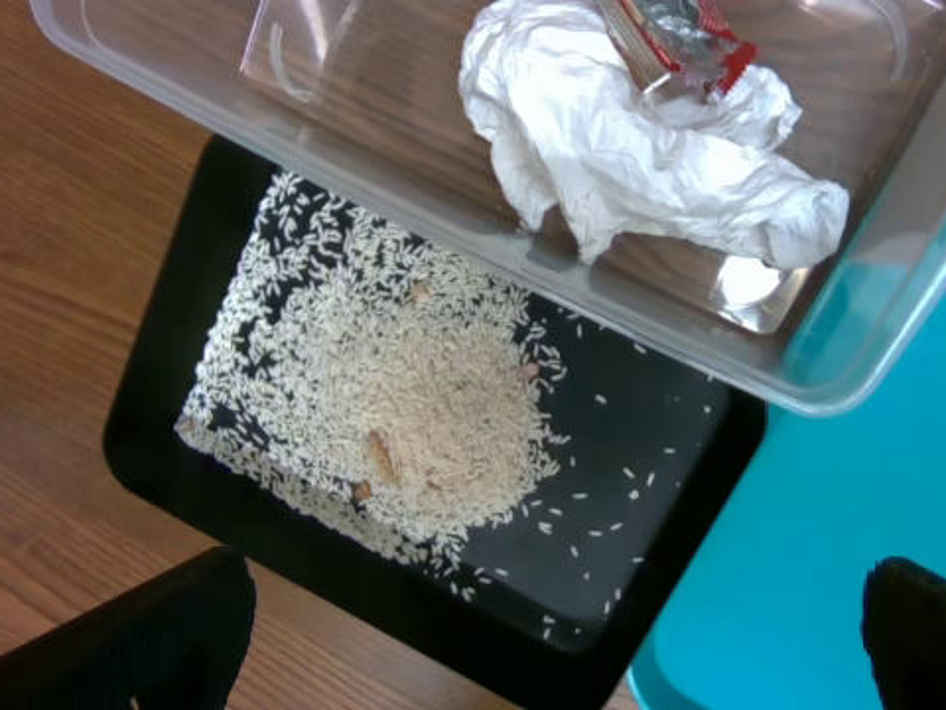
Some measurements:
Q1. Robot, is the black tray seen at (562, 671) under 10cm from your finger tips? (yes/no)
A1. no

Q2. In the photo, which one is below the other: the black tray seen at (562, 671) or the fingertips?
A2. the black tray seen at (562, 671)

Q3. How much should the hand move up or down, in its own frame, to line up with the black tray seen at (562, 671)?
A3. 21.1cm down

